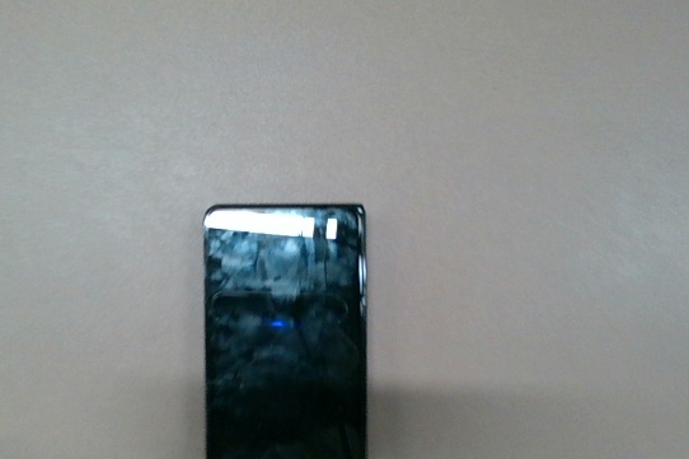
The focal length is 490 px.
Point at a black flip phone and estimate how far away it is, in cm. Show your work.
Location: (285, 265)
Edges: (206, 380), (364, 379)
Apparent span = sqrt((364 - 206)^2 + (380 - 379)^2) = 158 px
Actual span ≈ 7.0 cm
Distance = focal length * actual span / apparent span = 490 * 7.0 / 158 = 21.7 cm
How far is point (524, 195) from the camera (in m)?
0.233
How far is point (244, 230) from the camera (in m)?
0.215
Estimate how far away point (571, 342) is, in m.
0.235
